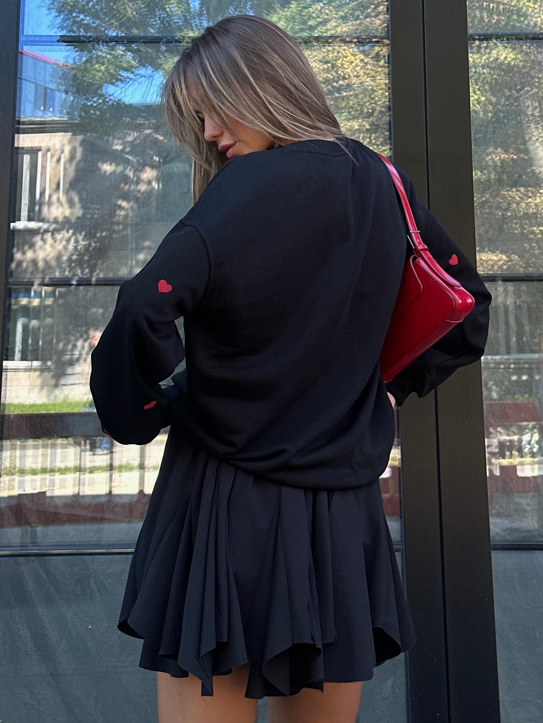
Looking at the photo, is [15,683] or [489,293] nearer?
[489,293]

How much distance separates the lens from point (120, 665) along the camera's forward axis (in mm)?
2170

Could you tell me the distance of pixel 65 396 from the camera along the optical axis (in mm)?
2211

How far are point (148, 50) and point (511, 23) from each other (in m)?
1.17

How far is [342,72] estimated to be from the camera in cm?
230

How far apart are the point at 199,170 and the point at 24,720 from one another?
1.70 m

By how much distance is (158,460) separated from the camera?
2.20 m

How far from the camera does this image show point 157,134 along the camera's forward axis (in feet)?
7.50

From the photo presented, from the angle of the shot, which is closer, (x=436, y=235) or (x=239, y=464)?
(x=239, y=464)

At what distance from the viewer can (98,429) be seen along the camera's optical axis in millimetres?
2209

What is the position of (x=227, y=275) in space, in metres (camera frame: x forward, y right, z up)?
(1.14, -0.07, 0.14)

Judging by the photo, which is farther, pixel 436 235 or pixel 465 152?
pixel 465 152

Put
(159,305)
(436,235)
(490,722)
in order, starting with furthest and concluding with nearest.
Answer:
(490,722), (436,235), (159,305)

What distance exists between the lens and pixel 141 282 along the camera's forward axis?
110cm

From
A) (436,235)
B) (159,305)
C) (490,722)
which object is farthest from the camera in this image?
(490,722)

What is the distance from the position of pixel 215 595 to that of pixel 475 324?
33.3 inches

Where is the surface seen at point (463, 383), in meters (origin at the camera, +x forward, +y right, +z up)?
(2.18, 0.58, -0.07)

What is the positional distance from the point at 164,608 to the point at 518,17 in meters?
2.12

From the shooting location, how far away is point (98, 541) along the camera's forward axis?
7.18 ft

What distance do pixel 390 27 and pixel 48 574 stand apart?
1990 mm

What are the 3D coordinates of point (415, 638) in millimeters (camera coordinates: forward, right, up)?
(1382, 275, -532)

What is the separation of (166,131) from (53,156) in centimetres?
36

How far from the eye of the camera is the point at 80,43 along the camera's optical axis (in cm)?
228
